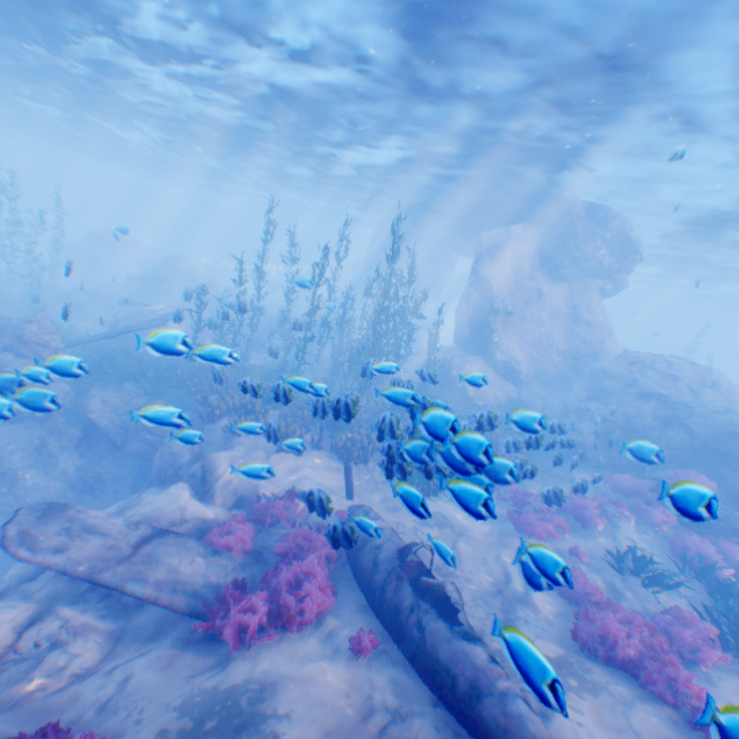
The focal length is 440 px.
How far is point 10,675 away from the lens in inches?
250

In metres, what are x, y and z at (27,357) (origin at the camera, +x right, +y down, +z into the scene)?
(-11.56, -0.43, 15.46)

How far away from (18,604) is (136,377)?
1070cm

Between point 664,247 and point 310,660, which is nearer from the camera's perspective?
point 310,660

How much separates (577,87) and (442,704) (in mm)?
15360

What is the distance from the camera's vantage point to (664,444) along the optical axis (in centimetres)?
1588

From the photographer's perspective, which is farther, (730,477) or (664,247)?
(664,247)

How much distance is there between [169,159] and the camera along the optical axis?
41.1 meters

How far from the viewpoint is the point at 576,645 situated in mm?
7834

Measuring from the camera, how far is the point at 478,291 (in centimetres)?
2220

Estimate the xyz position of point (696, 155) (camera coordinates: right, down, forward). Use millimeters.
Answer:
(11709, -7650, 14865)

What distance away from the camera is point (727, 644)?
29.9 ft

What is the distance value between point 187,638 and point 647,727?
682cm

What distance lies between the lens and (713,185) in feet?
55.9

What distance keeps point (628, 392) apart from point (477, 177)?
546 inches

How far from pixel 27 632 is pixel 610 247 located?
27.0m

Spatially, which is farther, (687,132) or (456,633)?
(687,132)

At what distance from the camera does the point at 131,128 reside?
105 feet

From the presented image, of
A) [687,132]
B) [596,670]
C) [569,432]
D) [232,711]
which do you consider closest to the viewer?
[232,711]

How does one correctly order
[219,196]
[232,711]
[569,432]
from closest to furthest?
1. [232,711]
2. [569,432]
3. [219,196]

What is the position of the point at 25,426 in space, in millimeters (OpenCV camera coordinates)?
(-11262, 1866, 14971)

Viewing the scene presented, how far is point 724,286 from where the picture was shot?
38989mm

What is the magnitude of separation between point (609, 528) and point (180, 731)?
39.9ft
